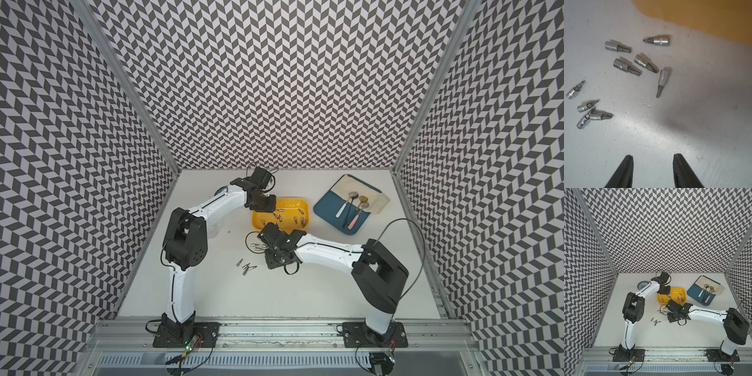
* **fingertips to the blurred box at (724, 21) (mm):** 154
